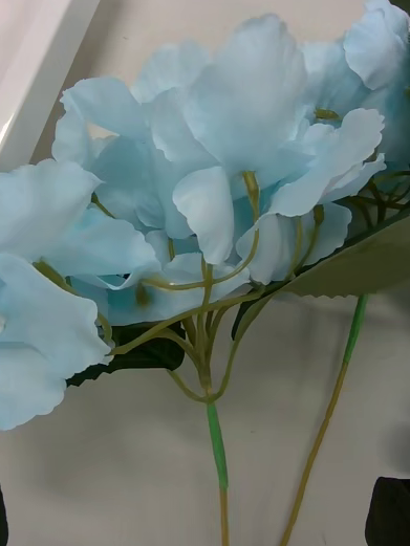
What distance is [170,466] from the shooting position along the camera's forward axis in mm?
190

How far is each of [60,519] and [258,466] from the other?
0.309ft

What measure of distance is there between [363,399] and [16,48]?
0.26 metres

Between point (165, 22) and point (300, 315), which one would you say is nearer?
point (300, 315)

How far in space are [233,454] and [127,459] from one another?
0.165ft

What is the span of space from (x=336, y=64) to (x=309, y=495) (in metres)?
0.19

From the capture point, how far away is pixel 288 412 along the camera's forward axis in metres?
0.20

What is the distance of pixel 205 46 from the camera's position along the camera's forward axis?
0.25 metres

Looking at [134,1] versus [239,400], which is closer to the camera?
[239,400]

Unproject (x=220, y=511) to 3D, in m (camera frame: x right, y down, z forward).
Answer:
(0.007, 0.112, 0.188)

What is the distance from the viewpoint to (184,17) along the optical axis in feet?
0.82

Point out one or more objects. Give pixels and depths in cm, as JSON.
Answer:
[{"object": "stems", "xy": [218, 456], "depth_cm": 19.4}]

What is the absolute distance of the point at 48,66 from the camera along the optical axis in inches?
7.48

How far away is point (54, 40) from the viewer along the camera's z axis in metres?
0.19

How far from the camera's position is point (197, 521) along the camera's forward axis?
0.608 feet

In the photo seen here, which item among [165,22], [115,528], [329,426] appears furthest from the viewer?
[165,22]

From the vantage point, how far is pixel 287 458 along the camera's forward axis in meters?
0.20

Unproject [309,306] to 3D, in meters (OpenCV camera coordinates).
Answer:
(0.055, 0.018, 0.217)
